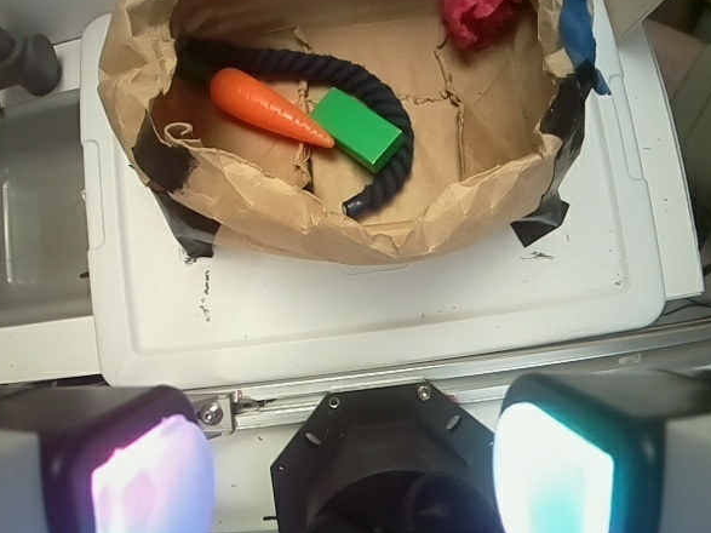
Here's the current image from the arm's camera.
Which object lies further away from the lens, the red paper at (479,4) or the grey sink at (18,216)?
I think the grey sink.
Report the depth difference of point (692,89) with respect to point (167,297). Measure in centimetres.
By about 12.5 cm.
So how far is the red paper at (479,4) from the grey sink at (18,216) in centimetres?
Close to 36.4 cm.
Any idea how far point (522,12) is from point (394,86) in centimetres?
It comes to 10.2 cm.
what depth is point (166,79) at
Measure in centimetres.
18.1 cm from the camera.
